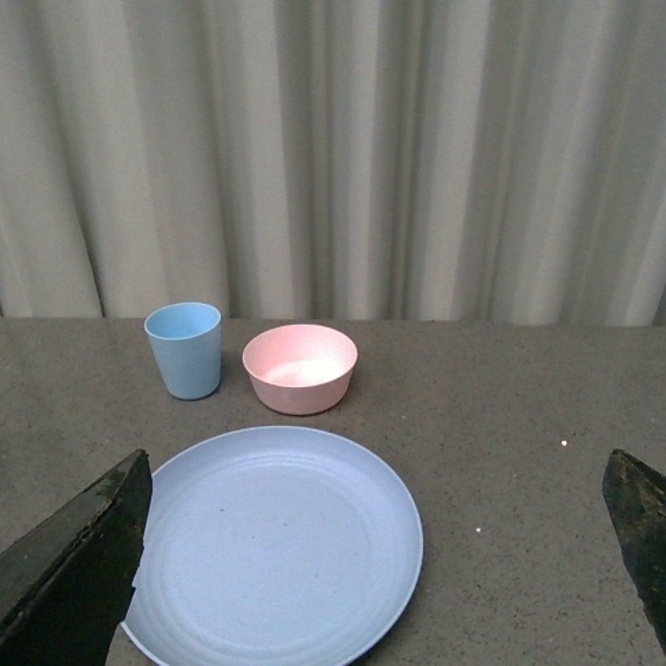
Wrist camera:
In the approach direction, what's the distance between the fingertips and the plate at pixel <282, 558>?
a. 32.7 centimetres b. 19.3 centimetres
b
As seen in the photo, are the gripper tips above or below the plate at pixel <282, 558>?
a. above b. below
a
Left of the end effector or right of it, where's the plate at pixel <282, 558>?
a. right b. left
b
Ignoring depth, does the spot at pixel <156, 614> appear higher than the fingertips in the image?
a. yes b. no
b
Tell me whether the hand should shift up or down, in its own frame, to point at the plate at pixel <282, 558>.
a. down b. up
a
